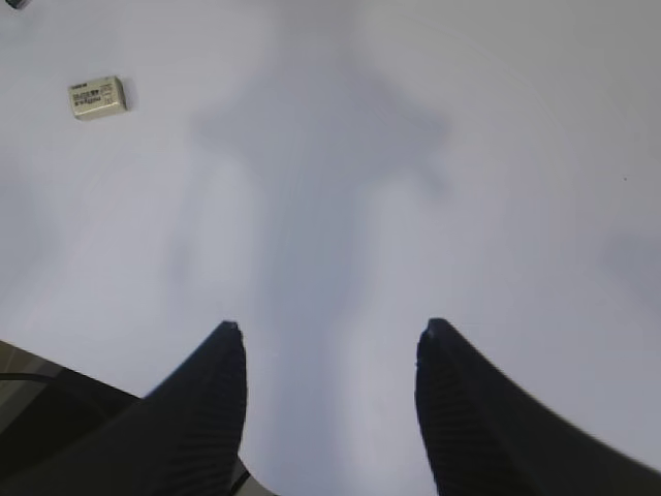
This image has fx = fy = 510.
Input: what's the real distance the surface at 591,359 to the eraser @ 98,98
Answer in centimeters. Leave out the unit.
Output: 36.6
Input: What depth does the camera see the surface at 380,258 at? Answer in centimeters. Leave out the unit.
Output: 33.9
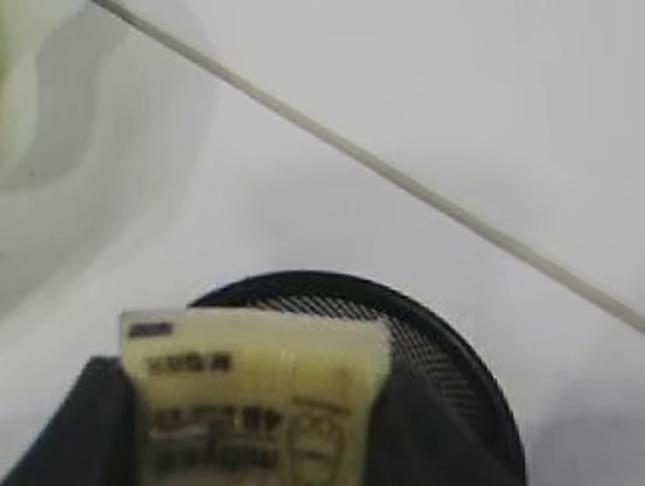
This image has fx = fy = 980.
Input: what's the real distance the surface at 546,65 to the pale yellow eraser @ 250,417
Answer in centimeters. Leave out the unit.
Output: 30.6
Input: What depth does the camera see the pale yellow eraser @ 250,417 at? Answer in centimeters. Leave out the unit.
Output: 11.3
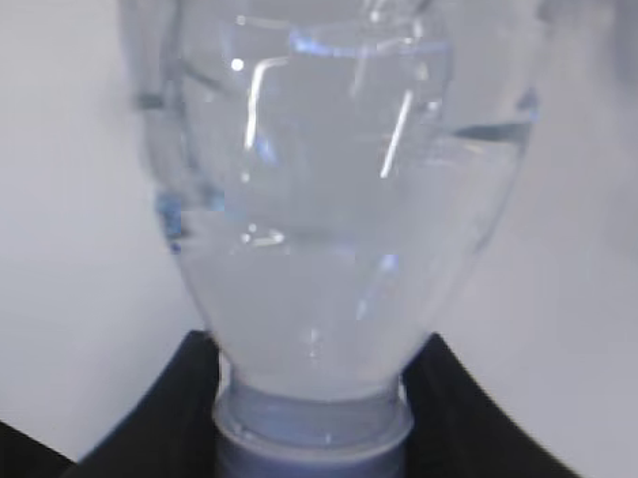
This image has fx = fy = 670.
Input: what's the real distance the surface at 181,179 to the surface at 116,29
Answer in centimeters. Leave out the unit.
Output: 5.9
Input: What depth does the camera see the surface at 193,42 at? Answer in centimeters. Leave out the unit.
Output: 23.7
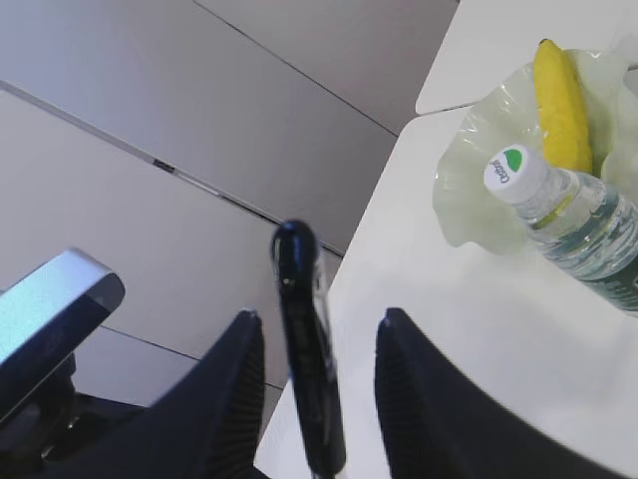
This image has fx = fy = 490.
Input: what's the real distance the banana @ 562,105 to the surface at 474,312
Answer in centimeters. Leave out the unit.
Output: 21.8
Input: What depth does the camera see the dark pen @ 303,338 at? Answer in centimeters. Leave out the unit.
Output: 9.6
